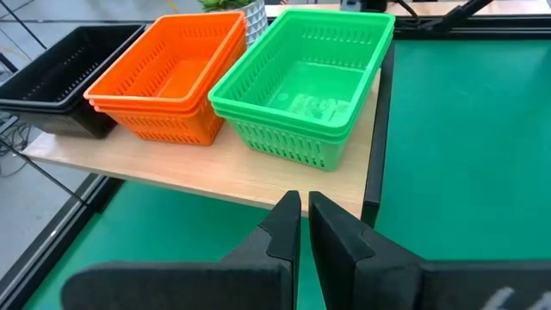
In the tool frame, the black basket at (x=43, y=90) is offset from the fingertips by 298 mm left, 16 mm up and 247 mm forward.
The side offset from the fingertips to the orange-red basket at (x=150, y=90) works out to 158 mm left.
The bright green perforated plastic basket at (x=291, y=91) sits 218 mm from the gripper's fingertips.
